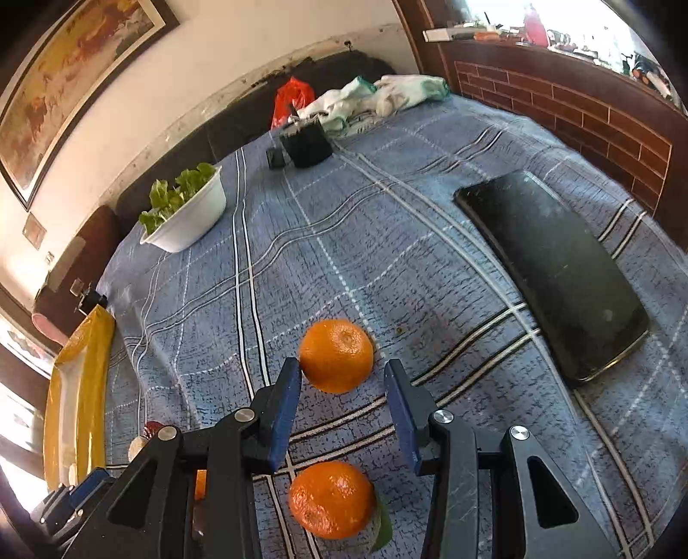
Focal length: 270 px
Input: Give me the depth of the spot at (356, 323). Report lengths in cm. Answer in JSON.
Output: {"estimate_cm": 15.1}
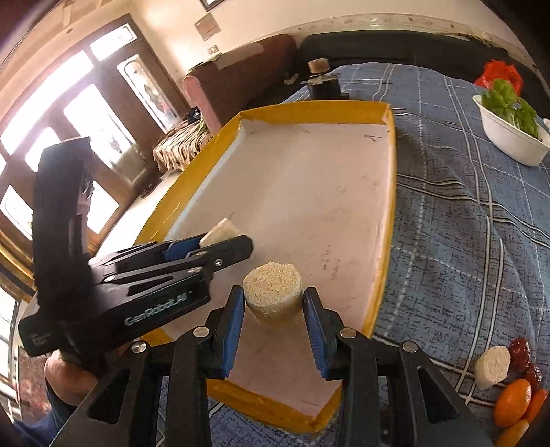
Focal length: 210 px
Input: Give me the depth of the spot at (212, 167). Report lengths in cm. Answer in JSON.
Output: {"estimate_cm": 27.6}
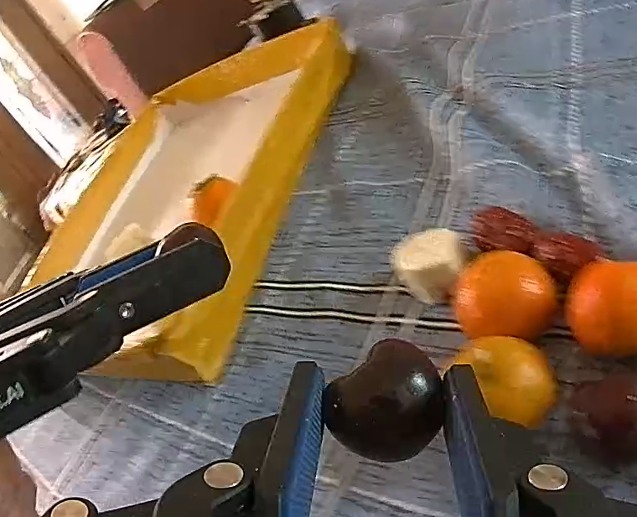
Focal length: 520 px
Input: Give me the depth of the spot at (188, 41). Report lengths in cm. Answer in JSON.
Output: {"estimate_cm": 142.7}
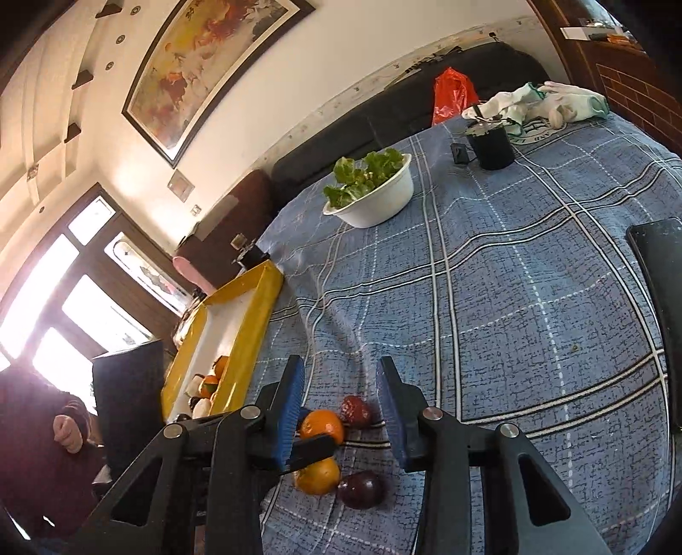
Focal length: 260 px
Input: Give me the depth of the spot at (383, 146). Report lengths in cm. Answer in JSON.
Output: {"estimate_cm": 125.1}
